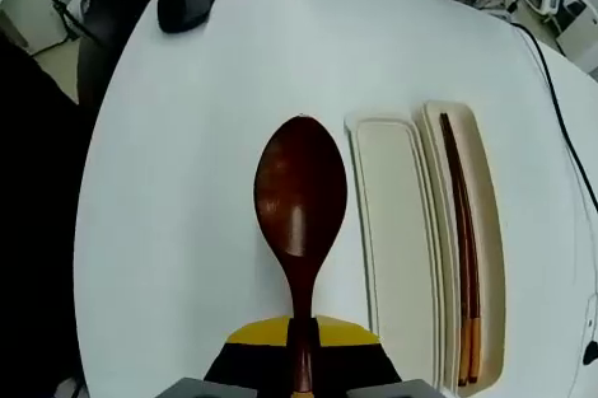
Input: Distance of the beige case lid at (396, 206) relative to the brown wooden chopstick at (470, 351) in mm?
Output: approx. 134mm
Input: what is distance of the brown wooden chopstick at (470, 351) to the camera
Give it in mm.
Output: approx. 151mm
